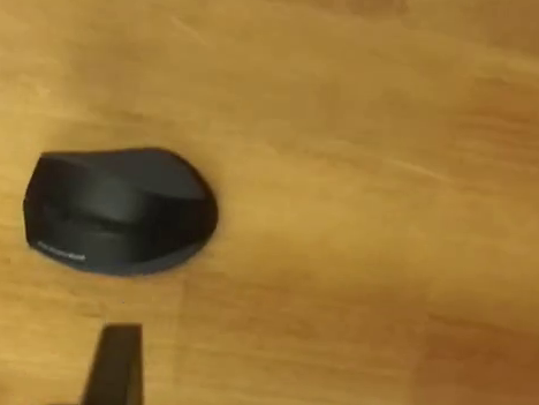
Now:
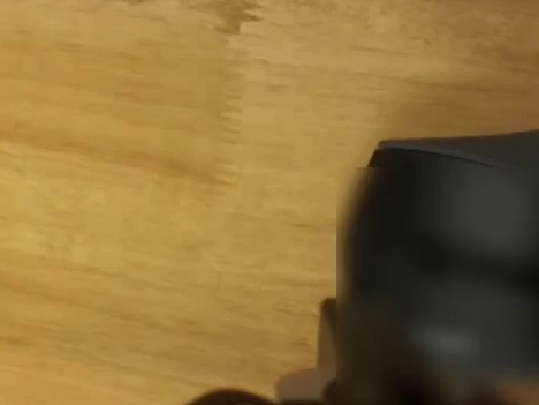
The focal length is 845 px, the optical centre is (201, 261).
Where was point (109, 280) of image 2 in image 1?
out of view
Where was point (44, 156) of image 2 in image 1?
out of view
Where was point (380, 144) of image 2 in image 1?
[42, 154]
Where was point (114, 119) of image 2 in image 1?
out of view
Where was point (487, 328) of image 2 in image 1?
[90, 249]
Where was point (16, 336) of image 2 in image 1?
out of view
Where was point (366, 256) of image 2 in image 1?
[33, 213]
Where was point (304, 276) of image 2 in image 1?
[7, 223]
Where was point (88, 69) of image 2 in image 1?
out of view
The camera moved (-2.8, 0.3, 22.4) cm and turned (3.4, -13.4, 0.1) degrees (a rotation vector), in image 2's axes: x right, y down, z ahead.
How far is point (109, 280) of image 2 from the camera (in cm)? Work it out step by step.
In image 1: out of view, so can't triangulate
Estimated depth ≈ 27.3 cm
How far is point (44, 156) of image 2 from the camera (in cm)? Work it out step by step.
In image 1: out of view, so can't triangulate
Estimated depth ≈ 26.6 cm
